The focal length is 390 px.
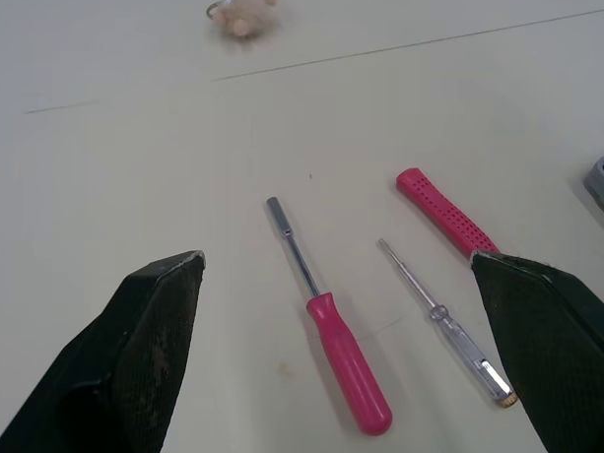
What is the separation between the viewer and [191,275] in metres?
0.092

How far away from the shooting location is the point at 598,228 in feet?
0.985

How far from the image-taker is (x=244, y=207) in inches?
11.87

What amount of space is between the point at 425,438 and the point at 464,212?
16.7 centimetres

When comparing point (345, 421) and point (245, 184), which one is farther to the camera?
point (245, 184)

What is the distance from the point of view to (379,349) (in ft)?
0.815

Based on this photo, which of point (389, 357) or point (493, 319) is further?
point (389, 357)

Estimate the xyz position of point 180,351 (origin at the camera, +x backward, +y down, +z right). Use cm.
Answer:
(-8.4, 2.7, -2.6)

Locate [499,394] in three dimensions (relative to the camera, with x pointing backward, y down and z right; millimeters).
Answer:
(-227, 99, 117)

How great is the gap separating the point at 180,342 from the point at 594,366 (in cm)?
7.6

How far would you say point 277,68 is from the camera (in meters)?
0.391

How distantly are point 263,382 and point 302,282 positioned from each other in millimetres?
70

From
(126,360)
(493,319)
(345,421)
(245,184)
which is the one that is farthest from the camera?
(245,184)

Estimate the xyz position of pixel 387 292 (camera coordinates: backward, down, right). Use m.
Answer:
(-0.267, 0.046, 0.060)

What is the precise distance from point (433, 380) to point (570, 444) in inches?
7.33

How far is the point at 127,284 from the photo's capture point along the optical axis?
74 millimetres

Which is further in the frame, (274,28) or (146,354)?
(274,28)

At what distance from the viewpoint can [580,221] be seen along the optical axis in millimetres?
304

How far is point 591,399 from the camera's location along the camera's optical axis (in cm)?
6.1

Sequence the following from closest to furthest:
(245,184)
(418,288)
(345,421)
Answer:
(345,421), (418,288), (245,184)

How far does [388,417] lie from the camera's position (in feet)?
0.689

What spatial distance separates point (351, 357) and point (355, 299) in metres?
0.051

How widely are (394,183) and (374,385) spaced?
0.163 meters
